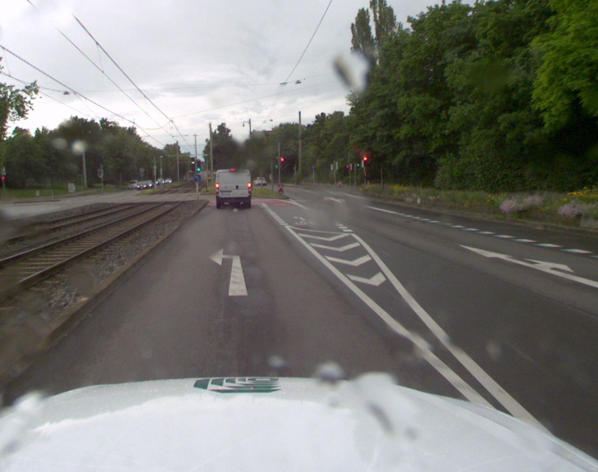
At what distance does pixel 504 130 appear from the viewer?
2475cm

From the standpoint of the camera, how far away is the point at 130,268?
870cm

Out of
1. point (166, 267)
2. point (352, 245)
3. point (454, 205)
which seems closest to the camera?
point (166, 267)

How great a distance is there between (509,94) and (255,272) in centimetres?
1892

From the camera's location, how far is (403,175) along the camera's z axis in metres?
42.8

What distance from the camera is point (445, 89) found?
3527cm

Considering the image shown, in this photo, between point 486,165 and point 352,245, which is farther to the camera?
point 486,165

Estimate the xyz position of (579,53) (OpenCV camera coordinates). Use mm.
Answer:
(8305, -5516, 16480)

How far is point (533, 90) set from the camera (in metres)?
21.6

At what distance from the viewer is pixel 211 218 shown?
2137 cm

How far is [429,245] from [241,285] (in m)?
5.88

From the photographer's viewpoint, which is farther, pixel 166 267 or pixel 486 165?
pixel 486 165

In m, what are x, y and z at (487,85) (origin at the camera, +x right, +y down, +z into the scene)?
(8.22, -6.69, 23.89)

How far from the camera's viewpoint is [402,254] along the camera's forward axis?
10867mm

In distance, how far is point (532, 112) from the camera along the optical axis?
23.1m

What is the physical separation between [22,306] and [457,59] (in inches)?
982

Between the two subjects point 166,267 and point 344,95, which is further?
point 344,95

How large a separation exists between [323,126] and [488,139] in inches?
1941

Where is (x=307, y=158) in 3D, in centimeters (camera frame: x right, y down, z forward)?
(72, -1051, 7108)

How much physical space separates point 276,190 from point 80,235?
3228 cm

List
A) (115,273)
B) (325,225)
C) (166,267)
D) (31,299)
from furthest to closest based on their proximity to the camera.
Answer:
(325,225)
(166,267)
(115,273)
(31,299)

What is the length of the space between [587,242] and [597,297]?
255 inches

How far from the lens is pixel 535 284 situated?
26.3 ft
